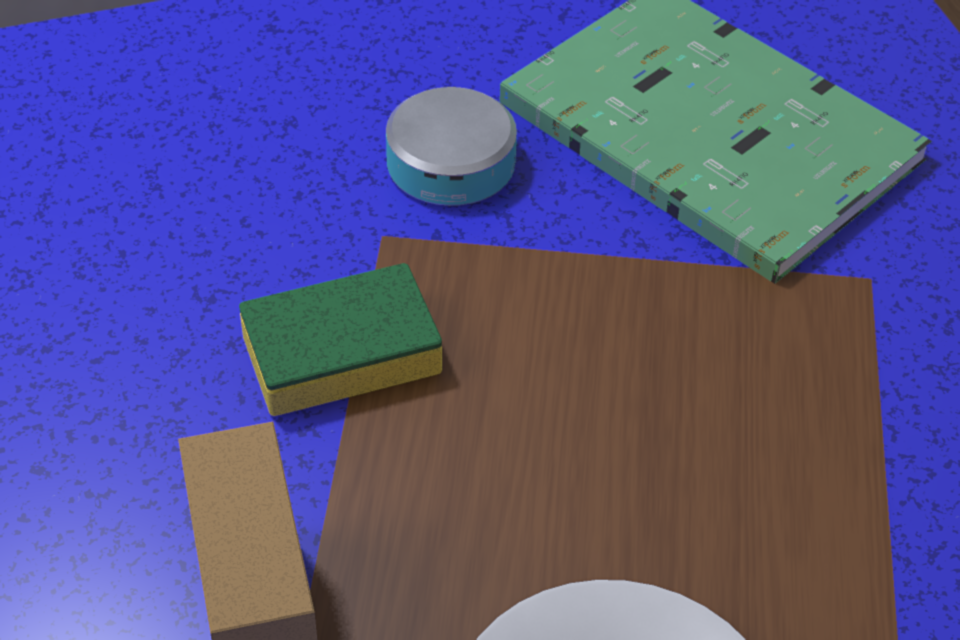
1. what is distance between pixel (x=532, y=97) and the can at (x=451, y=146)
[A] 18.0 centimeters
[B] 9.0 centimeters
[B] 9.0 centimeters
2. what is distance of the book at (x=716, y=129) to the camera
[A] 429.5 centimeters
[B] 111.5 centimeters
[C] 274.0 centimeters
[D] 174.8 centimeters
[B] 111.5 centimeters
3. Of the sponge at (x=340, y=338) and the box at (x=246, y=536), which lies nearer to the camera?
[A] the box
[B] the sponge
[A] the box
